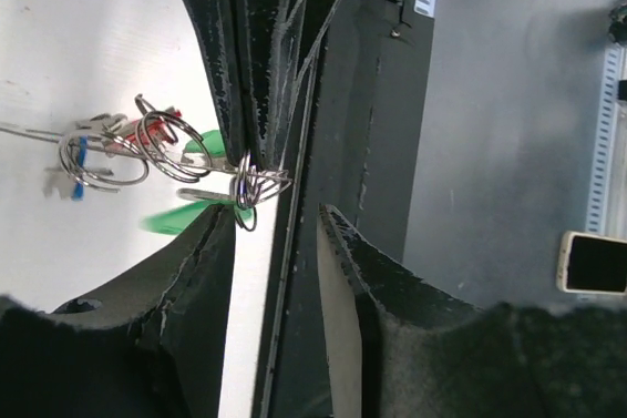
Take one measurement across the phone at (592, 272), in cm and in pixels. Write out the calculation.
True size: about 7.9 cm
Edge pixels: (590, 293), (598, 236)
Size in pixels = sqrt((598 - 590)^2 + (293 - 236)^2) = 58 px
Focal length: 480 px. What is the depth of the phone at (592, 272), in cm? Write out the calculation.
Depth = focal length * true size / size in pixels = 480 * 7.9 / 58 = 65.4 cm
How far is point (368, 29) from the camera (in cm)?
46.6
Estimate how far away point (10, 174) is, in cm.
32.5
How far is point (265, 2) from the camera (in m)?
0.102
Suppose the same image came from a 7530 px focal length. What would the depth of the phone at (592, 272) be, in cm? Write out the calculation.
Depth = focal length * true size / size in pixels = 7530 * 7.9 / 58 = 1025.6 cm
